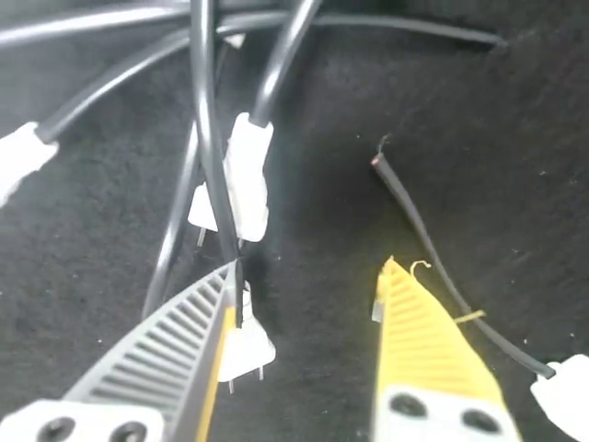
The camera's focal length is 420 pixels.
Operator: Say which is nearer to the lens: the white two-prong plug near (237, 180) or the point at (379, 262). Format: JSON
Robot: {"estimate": "white two-prong plug near (237, 180)"}
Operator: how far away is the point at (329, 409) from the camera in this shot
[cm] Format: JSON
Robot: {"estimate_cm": 18.5}
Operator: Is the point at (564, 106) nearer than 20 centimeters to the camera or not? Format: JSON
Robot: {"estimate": true}
